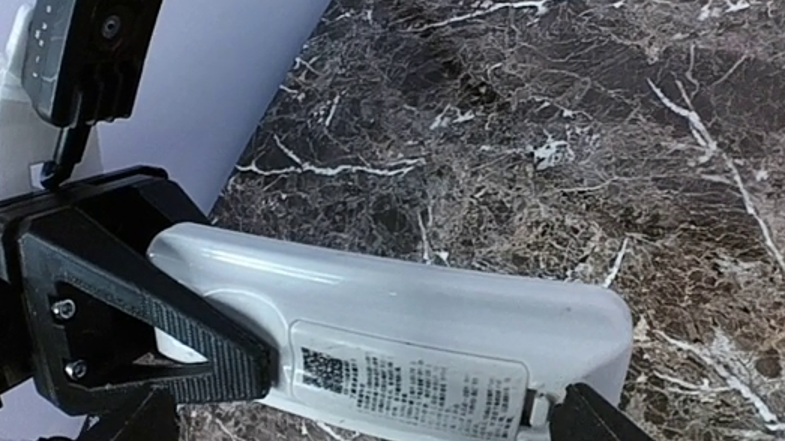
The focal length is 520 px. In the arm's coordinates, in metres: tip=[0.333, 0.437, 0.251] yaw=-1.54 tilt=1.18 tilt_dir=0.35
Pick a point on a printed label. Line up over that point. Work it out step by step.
Printed label: pixel (410, 377)
Where the gripper would land: (418, 423)
Offset right in the image ~ 0.002 m
Offset up in the image ~ 0.010 m
Image right, in the arm's axes = (cos(yaw), sin(yaw)) = (cos(-1.54), sin(-1.54)) = (0.031, -1.000)
Image up, in the arm's axes = (-sin(yaw), cos(yaw)) = (1.000, 0.031)
Move = offset right * image right + offset up * image up = 0.002 * (0.031, -1.000) + 0.010 * (1.000, 0.031) = (0.010, -0.002) m
Goal = tip + move = (0.333, 0.437) + (0.010, -0.002) = (0.343, 0.435) m
Length of the move = sqrt(0.010**2 + (-0.002)**2) = 0.010 m
Lined up before moving (within 0.02 m)? 0.010 < 0.02, so yes
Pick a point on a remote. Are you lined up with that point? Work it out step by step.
Remote: pixel (395, 320)
Where the gripper would land: (418, 423)
Offset right in the image ~ 0.003 m
Offset up in the image ~ 0.022 m
Image right, in the arm's axes = (cos(yaw), sin(yaw)) = (cos(-1.54), sin(-1.54)) = (0.031, -1.000)
Image up, in the arm's axes = (-sin(yaw), cos(yaw)) = (1.000, 0.031)
Move = offset right * image right + offset up * image up = 0.003 * (0.031, -1.000) + 0.022 * (1.000, 0.031) = (0.022, -0.002) m
Goal = tip + move = (0.333, 0.437) + (0.022, -0.002) = (0.355, 0.435) m
Length of the move = sqrt(0.022**2 + (-0.002)**2) = 0.022 m
Lined up (within 0.02 m)? 0.022 >= 0.02, so no
